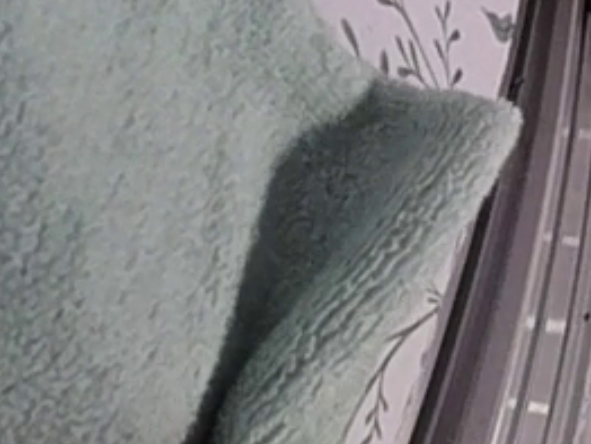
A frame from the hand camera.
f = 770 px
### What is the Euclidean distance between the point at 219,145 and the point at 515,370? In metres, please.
0.144 m

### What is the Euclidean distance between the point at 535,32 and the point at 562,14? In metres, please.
0.046 m

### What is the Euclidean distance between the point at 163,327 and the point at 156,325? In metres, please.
0.001 m

